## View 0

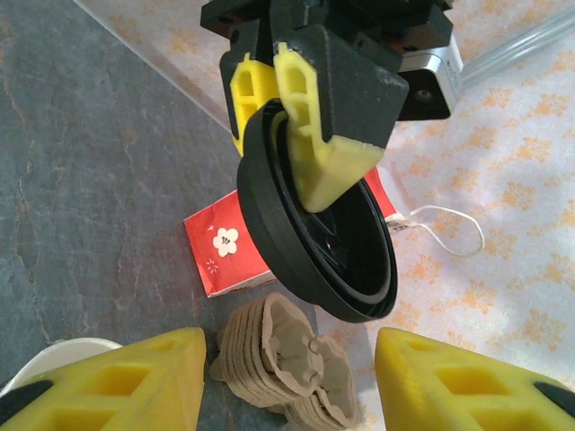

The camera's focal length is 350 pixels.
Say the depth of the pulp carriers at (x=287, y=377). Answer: around 36.0 cm
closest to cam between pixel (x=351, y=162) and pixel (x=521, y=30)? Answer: pixel (x=351, y=162)
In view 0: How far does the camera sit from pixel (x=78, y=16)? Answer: around 47.1 cm
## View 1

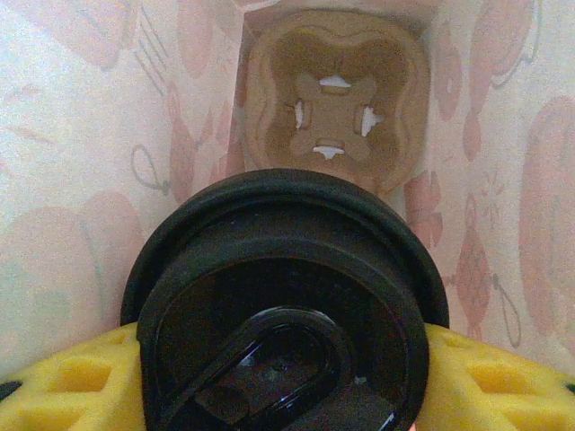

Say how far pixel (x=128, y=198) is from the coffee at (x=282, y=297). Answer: around 5.4 cm
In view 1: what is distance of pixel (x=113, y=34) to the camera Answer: around 8.4 cm
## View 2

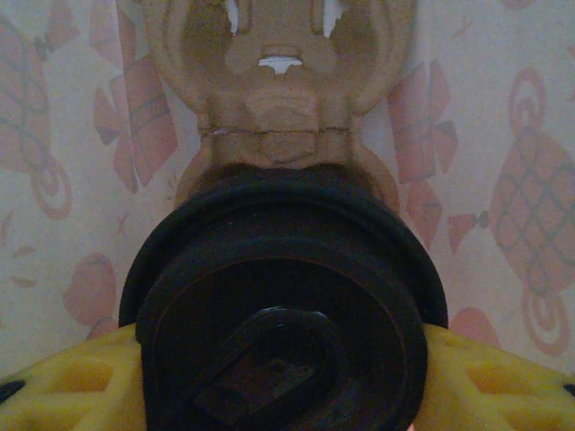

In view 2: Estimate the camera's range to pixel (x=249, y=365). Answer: around 8.1 cm
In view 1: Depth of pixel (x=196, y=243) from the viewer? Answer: around 8.1 cm
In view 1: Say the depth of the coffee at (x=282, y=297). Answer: around 7.9 cm
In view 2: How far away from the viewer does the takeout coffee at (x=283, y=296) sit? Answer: around 7.7 cm
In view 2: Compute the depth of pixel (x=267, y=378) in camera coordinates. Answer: around 8.1 cm
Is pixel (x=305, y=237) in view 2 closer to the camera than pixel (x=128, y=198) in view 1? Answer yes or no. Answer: yes
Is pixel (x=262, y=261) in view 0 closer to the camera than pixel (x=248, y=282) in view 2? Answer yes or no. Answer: no
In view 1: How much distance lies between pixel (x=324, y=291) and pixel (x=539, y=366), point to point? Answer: around 4.5 cm
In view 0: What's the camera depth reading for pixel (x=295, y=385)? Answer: around 36.5 cm
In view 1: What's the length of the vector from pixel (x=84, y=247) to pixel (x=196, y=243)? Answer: around 2.8 cm
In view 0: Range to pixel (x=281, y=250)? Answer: around 10.3 cm
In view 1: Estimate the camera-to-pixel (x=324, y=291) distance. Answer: around 7.8 cm
